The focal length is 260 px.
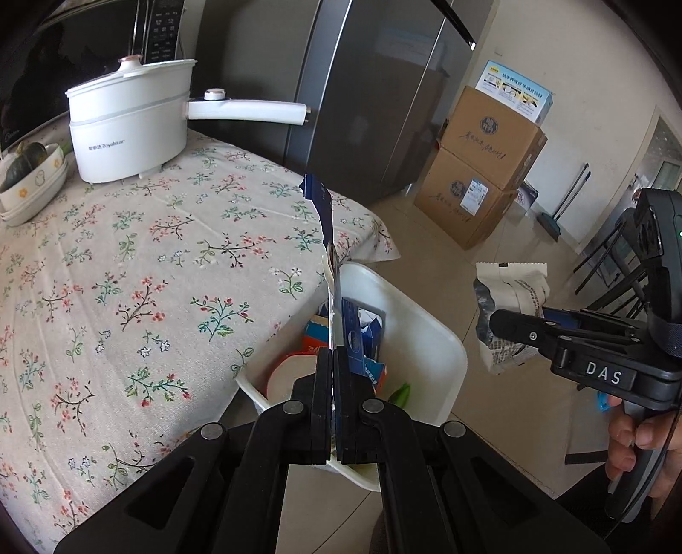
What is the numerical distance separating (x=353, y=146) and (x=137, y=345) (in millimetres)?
626

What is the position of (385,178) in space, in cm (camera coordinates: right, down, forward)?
(19.1, -39.9, 88.3)

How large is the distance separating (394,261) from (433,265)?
157mm

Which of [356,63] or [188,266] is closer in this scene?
[188,266]

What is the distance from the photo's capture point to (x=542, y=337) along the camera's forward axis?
0.108 meters

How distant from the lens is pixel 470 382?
585 mm

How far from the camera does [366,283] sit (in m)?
0.361

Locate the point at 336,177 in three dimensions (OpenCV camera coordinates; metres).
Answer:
(0.009, -0.286, 0.640)

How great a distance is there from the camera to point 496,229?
4.276 ft

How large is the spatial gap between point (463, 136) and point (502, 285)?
963 mm

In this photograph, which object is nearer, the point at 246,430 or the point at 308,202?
the point at 246,430

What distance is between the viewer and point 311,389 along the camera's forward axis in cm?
9.3

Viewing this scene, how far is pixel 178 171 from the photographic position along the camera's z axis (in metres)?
0.331

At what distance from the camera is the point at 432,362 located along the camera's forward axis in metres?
0.353

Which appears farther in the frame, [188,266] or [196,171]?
[196,171]

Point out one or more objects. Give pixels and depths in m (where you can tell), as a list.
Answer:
- white pot [128, 124]
- grey fridge [375, 85]: 0.479 m
- white trash bin [426, 328]: 0.337 m
- squash [28, 166]
- flattened blue carton [330, 256]
- floral cloth [128, 277]: 0.198 m

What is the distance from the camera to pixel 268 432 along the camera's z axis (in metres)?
0.065

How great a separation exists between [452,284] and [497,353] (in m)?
0.718
